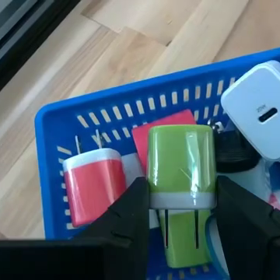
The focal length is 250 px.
Input: Please tell me the depth of point (177, 70) as seen from the camera.
Output: 19.6 cm
Input: From where the camera sits, does the blue tray at pixel (58, 126) lie nearer than the green charger at pixel (180, 172)? Answer yes or no.
Output: No
Input: The white charger at pixel (270, 114) vs the pink charger at pixel (93, 178): is the first one farther from the camera? Answer yes or no.
Output: No
Input: dist the pink charger at pixel (93, 178) to point (172, 49)?
Output: 13.1 cm
Input: Estimate depth: point (19, 120).
Output: 20.1 cm
